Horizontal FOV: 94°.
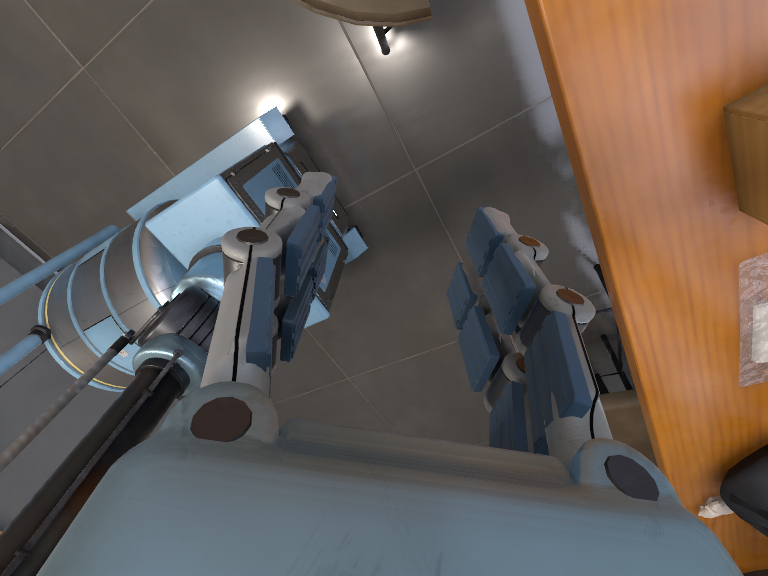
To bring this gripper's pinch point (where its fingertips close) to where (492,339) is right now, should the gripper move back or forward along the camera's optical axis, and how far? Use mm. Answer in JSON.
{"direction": "back", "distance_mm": 23}

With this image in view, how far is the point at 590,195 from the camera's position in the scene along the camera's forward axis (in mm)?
398

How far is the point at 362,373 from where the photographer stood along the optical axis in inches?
73.49

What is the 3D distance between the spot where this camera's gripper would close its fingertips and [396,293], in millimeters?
1417

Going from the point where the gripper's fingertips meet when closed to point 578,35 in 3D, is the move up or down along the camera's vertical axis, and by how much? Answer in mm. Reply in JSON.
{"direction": "up", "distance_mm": 213}

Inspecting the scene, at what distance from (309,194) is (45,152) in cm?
179.6

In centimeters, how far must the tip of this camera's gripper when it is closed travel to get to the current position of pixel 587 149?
32.9

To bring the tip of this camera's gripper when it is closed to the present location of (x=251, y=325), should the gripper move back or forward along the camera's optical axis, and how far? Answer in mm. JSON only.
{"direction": "back", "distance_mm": 81}

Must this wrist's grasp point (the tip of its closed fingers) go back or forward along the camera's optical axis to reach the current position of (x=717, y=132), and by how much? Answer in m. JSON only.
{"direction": "forward", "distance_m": 0.204}

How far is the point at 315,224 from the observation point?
0.113 meters

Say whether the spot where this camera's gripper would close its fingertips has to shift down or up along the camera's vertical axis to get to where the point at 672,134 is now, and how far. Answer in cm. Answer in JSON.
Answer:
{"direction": "up", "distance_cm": 14.1}

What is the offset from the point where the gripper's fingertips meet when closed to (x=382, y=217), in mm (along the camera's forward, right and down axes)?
(1224, -11, -258)

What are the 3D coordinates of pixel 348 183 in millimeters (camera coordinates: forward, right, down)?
(1310, -130, -382)

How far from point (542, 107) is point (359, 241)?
2.394 feet

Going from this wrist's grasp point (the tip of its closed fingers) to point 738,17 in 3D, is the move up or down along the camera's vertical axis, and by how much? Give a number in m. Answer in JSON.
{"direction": "up", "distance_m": 0.218}

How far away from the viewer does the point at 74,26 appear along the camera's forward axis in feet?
3.631

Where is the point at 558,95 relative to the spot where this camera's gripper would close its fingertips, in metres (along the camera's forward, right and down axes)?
(0.210, 0.169, -0.181)

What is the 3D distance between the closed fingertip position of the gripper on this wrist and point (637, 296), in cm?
45.0

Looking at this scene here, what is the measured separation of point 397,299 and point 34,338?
115.8 centimetres

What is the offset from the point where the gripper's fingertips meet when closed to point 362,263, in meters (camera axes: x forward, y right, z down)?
(1.345, -0.095, -0.091)
